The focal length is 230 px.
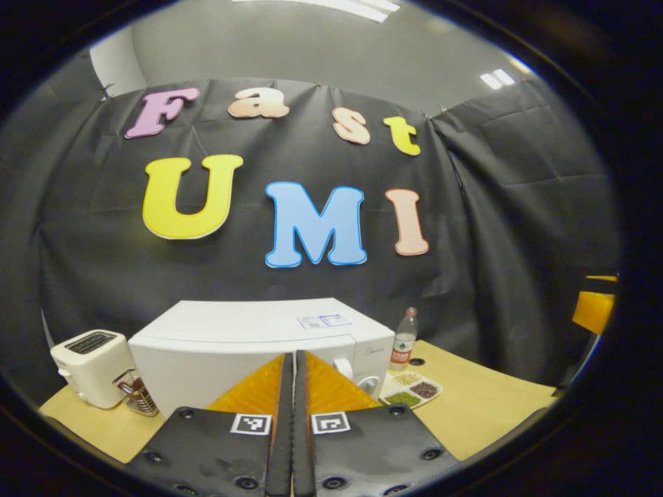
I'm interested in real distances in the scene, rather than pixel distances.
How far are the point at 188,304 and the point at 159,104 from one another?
3.233ft

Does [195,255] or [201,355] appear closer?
[201,355]

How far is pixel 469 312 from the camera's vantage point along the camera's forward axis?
37.92 inches

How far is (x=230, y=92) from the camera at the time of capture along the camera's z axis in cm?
68.3

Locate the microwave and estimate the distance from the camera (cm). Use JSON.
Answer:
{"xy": [254, 338], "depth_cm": 29.8}

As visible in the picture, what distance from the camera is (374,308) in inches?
31.13

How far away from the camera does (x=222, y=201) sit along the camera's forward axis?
0.616 meters

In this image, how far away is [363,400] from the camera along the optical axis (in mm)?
89

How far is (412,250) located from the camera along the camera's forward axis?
891 millimetres

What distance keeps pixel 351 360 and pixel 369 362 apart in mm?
37

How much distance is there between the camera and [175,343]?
23.1cm

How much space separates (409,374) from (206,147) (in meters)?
1.076

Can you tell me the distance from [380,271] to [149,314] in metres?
0.825

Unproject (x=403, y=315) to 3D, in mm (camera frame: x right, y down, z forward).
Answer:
(303, 300, 830)

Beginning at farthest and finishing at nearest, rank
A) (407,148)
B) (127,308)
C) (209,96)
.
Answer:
(407,148)
(209,96)
(127,308)

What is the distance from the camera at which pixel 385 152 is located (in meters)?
0.938

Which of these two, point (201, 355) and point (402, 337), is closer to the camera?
point (201, 355)

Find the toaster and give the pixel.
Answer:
(90, 366)

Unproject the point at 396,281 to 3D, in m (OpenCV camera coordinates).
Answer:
(0.262, 0.144, 0.839)
